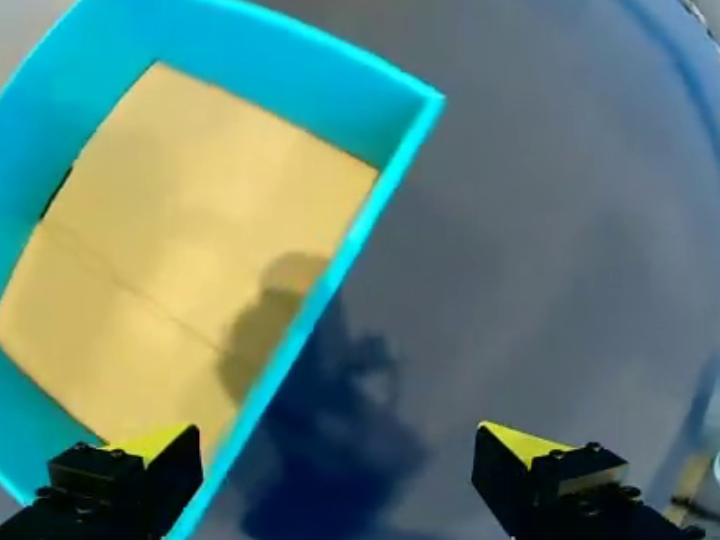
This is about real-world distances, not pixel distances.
The estimated distance from point x=86, y=267 to point x=419, y=53 is 41.6 cm.
Point x=86, y=267 appears at a camera distance of 29.4 cm.
Point x=392, y=321 is at a depth of 34.0 cm.
In camera coordinates, point x=144, y=283 has a depth of 30.4 cm.
In the depth comparison of point x=612, y=86 and point x=238, y=508, the closer one is point x=238, y=508.
The distance of point x=392, y=321 from point x=144, y=283 is about 22.7 cm.
The actual distance between point x=612, y=86 and point x=470, y=504 is close to 59.7 cm.
Point x=470, y=504 lies at roughly 33.2 cm from the camera.
